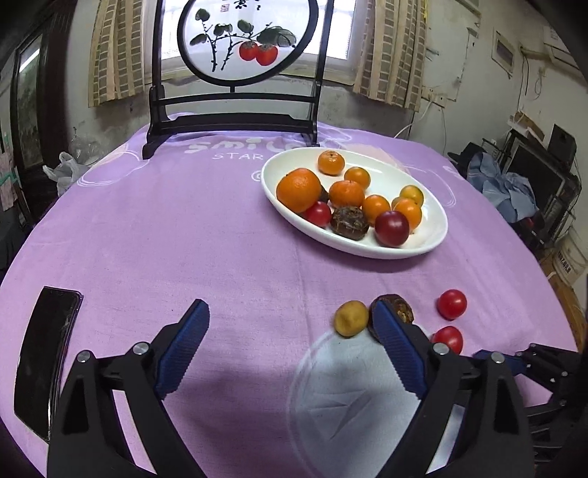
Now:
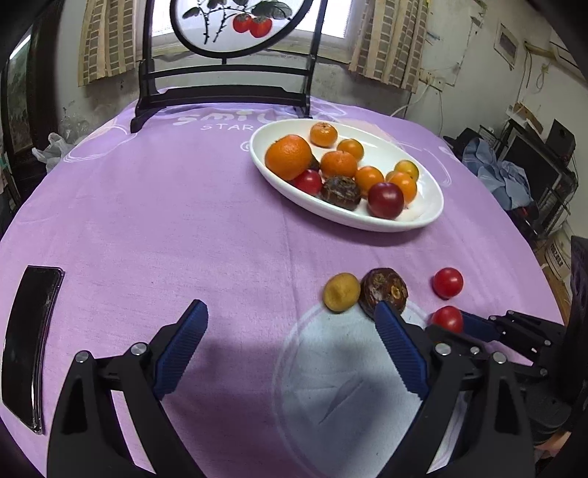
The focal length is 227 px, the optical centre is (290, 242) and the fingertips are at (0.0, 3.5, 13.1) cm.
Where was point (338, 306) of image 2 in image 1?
[348, 331]
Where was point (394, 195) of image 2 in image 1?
[399, 223]
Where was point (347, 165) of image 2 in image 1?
[355, 195]
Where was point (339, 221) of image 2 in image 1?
[347, 251]
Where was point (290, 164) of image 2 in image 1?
[300, 197]
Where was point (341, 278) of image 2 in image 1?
[350, 305]
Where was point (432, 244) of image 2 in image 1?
[438, 267]
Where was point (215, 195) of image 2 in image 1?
[227, 224]
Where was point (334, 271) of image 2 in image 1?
[344, 298]
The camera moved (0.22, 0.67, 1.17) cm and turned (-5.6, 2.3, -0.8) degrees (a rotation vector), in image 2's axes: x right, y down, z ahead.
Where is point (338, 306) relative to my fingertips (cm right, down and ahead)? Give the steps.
In image 1: (348, 331)
Lens distortion: small
Corrected for the turn = (348, 331) rotated by (5.6, -2.3, 0.8) degrees = (336, 306)
Shift in x = 336 − 338 = -2 px, too small to triangulate
Estimated depth ≈ 14.7 cm
Right of the camera ≈ 3.3 cm
Down from the camera ≈ 4.3 cm
Offset = (right, down, depth) − fingertips = (3.3, 4.3, 14.7) − (0.0, 3.5, 13.1) = (3.3, 0.8, 1.6) cm
Between the fingers? maybe
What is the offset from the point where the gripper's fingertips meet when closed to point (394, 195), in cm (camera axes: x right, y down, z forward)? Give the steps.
In image 1: (399, 223)
Lens distortion: small
Corrected for the turn = (399, 223) rotated by (5.6, -2.3, 0.8) degrees = (390, 202)
Shift in y = 202 − 195 = 7 px, too small to triangulate
Estimated depth ≈ 19.8 cm
Right of the camera ≈ 9.9 cm
Down from the camera ≈ -4.5 cm
Offset = (right, down, depth) − fingertips = (9.9, -4.5, 19.8) − (0.0, 3.5, 13.1) = (9.9, -8.0, 6.7) cm
Between the fingers? no
